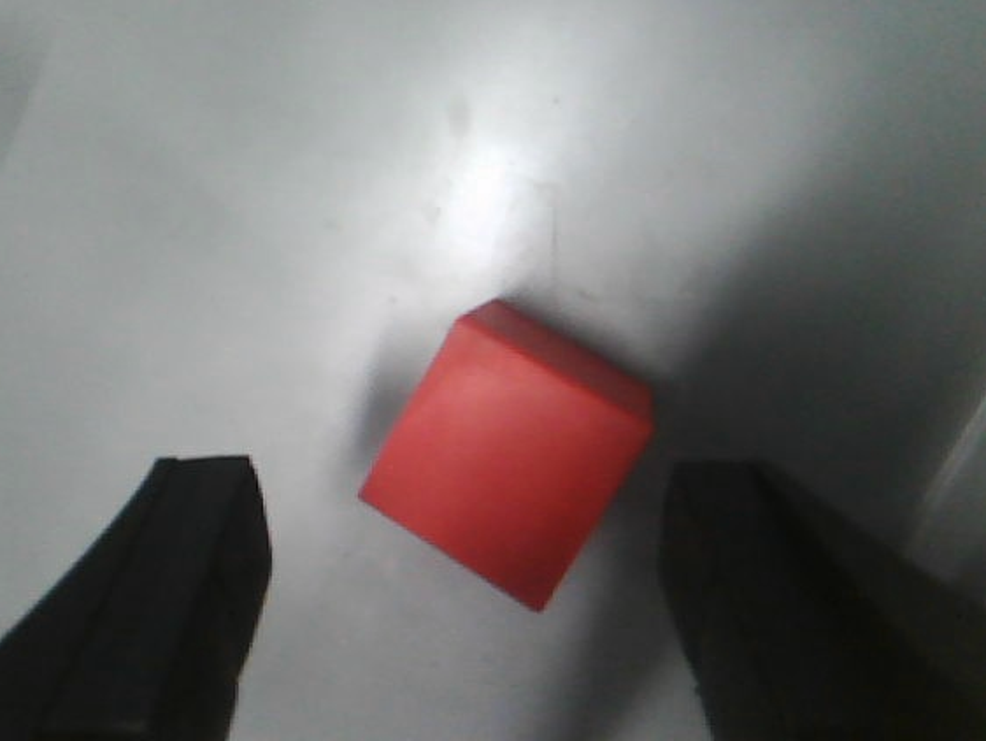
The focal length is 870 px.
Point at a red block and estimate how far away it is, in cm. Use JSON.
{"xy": [521, 432], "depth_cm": 13.3}
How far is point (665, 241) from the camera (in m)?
0.163
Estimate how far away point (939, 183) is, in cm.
15.1
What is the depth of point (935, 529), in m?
0.152
